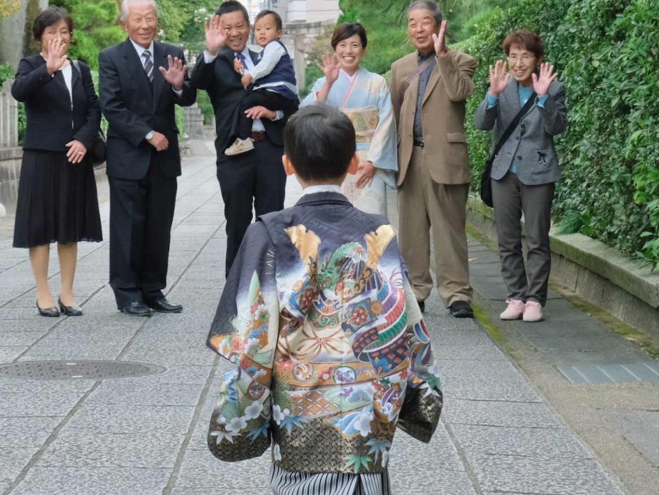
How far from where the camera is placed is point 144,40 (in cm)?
795

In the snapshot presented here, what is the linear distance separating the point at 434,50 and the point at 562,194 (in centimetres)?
295

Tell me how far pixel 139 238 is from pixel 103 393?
7.90ft

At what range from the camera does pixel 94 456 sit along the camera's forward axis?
4.78 metres

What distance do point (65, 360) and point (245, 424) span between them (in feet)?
11.0

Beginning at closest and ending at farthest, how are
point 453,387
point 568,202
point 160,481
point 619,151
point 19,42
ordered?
point 160,481 < point 453,387 < point 619,151 < point 568,202 < point 19,42

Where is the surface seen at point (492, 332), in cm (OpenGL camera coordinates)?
(98, -51, -768)

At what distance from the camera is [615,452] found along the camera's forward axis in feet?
16.5

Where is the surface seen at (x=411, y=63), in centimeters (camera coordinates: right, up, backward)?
(53, 118, -822)

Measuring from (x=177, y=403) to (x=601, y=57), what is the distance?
3.77 metres

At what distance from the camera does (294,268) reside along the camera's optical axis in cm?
343

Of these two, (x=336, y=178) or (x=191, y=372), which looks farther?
(x=191, y=372)

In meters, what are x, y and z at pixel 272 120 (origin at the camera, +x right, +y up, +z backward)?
(-0.35, 0.78, -7.95)

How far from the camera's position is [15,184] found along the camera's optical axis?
64.6ft

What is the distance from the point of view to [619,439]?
5244mm

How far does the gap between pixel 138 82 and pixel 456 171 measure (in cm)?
205

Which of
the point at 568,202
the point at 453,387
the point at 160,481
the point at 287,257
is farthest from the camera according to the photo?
the point at 568,202

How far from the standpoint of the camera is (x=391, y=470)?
15.2ft

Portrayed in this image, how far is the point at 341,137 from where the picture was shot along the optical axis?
3588 mm

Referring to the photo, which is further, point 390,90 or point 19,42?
point 19,42

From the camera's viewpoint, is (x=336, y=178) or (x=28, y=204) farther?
(x=28, y=204)

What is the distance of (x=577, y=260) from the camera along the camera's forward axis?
9112 mm

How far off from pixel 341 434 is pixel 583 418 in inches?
95.6
